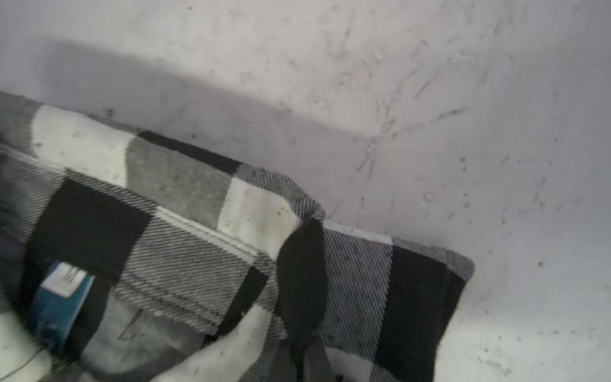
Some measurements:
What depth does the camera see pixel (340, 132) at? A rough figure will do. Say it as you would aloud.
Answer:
one hundred twenty-nine millimetres
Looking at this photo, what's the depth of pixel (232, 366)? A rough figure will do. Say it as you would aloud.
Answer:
one hundred two millimetres
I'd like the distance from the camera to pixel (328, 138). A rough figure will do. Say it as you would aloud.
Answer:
one hundred thirty millimetres
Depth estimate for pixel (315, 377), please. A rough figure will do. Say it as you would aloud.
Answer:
seventy-six millimetres
